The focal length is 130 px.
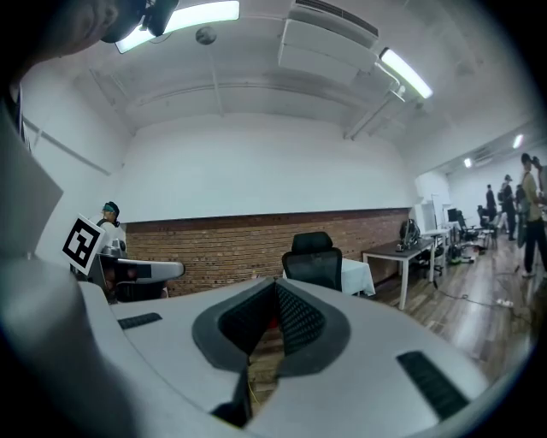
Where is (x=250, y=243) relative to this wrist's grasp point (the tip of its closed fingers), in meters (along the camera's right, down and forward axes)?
(-0.283, 0.294, 1.470)

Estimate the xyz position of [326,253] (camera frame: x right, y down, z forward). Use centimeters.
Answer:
(44.3, 32.5, 103.4)

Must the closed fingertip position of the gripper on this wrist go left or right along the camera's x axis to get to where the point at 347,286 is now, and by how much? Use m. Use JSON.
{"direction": "right", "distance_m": 0.729}

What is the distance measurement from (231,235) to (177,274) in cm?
145.8

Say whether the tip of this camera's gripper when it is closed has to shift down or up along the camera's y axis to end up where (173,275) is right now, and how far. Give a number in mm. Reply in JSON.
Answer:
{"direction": "down", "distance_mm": 37}

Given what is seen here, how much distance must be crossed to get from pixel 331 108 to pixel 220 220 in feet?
7.947

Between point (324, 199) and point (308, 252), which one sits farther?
point (324, 199)

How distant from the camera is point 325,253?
1034 mm

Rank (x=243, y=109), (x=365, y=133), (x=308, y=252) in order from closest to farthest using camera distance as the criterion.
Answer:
(x=308, y=252) < (x=243, y=109) < (x=365, y=133)

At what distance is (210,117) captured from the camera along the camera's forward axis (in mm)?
1592

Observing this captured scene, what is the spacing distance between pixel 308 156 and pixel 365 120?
114.4cm

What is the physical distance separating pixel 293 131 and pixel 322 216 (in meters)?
1.370

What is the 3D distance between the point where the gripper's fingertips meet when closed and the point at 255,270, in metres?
1.579

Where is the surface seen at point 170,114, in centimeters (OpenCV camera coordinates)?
(-161.7, -158.3, 137.0)

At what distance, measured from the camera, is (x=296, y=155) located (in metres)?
1.708

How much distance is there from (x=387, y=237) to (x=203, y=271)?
305.8 centimetres

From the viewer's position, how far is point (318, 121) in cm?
190.0

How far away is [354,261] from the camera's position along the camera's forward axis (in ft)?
4.323

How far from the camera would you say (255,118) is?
170.4 cm

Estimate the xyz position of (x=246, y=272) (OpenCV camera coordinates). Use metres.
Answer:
(-0.342, 0.709, 1.513)

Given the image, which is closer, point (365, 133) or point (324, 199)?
point (324, 199)

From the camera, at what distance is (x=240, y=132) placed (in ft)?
5.337

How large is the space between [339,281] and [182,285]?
182.7 cm

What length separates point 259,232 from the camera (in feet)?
5.291

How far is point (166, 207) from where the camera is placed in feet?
4.404

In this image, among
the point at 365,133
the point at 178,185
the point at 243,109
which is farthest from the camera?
the point at 365,133

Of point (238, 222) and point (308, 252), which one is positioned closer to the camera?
point (308, 252)
